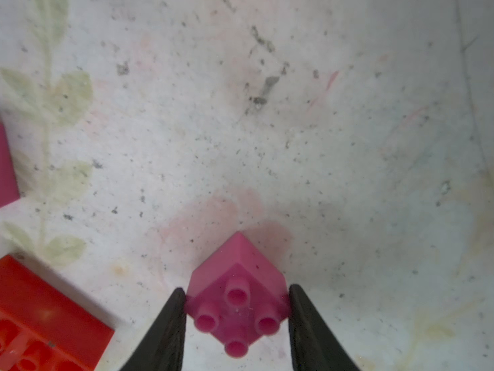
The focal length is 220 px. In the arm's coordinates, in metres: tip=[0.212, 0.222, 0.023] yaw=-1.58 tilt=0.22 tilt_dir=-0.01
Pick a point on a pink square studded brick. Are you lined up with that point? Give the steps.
Pink square studded brick: at (237, 288)
Going straight down, the gripper lands at: (235, 300)
Offset right in the image ≈ 0.001 m
Offset up in the image ≈ 0.017 m
Image right, in the arm's axes = (cos(yaw), sin(yaw)) = (cos(-1.58), sin(-1.58)) = (-0.009, -1.000)
Image up, in the arm's axes = (-sin(yaw), cos(yaw)) = (1.000, -0.009)
Move = offset right * image right + offset up * image up = 0.001 * (-0.009, -1.000) + 0.017 * (1.000, -0.009) = (0.017, -0.001) m
New position = tip + move = (0.212, 0.222) + (0.017, -0.001) = (0.229, 0.221) m
Distance to move = sqrt(0.017^2 + (-0.001)^2) = 0.017 m
Lined up (within 0.02 m)? 0.017 < 0.02, so yes
